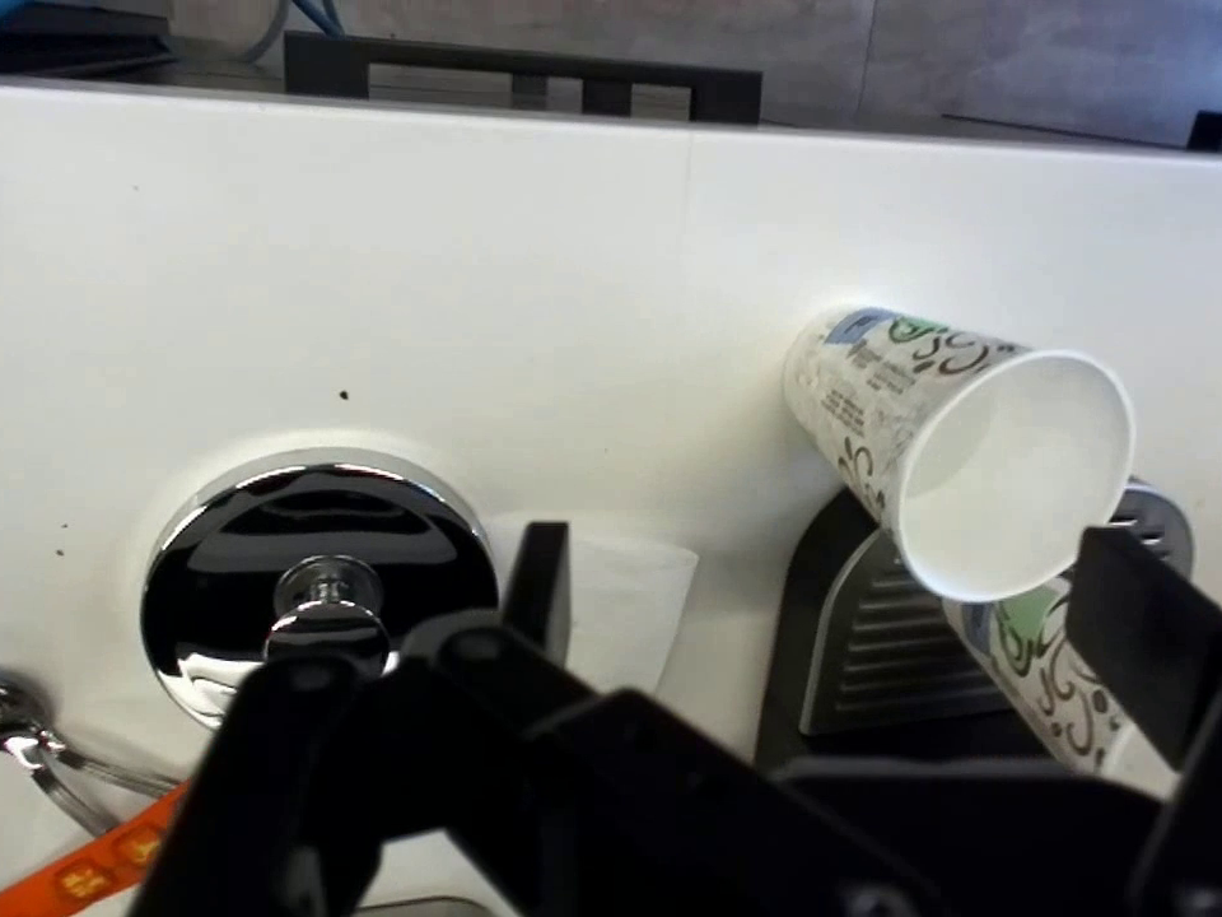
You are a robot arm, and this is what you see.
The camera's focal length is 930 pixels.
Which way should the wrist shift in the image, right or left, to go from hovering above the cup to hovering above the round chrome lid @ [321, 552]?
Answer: left
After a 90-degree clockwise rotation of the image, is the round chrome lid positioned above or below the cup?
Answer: above
